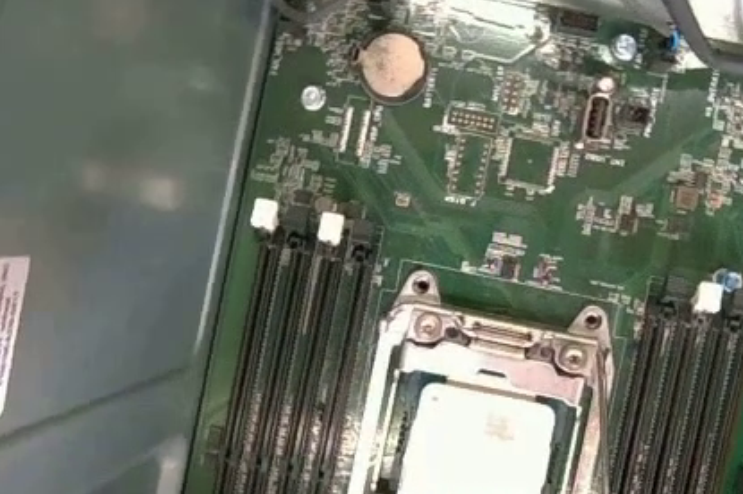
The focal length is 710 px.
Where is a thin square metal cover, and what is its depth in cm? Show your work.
Pixel: (480, 446)
Opposite edges: (409, 439), (546, 469)
Apparent size = √((546 - 409)² + (469 - 439)²) = 140 px
True size ≈ 4.3 cm
Distance from the camera = focal length × true size / apparent size = 710 × 4.3 / 140 = 21.8 cm
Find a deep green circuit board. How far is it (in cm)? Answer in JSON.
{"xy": [536, 222], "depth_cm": 22.8}
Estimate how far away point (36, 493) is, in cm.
14.7
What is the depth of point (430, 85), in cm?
22.8
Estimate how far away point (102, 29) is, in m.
0.13
